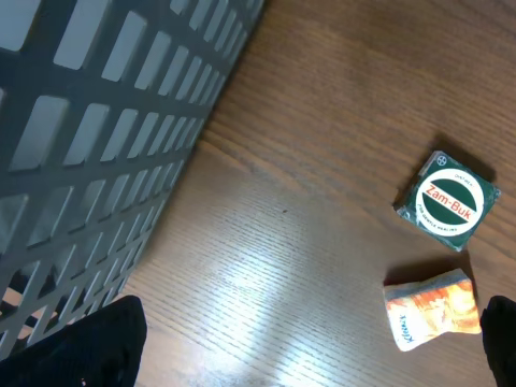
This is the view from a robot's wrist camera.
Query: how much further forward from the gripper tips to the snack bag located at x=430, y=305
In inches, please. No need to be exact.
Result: Roughly 6 in ahead of the tips.
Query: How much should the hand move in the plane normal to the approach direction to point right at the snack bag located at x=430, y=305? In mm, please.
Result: Move the gripper 100 mm to the right and 138 mm down.
